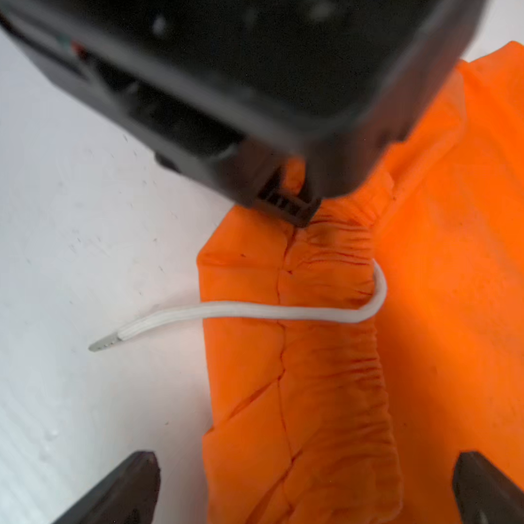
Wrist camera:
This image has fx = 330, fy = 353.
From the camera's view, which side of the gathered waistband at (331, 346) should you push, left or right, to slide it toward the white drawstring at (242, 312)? right
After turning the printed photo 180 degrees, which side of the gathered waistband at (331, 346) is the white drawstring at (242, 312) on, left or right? right
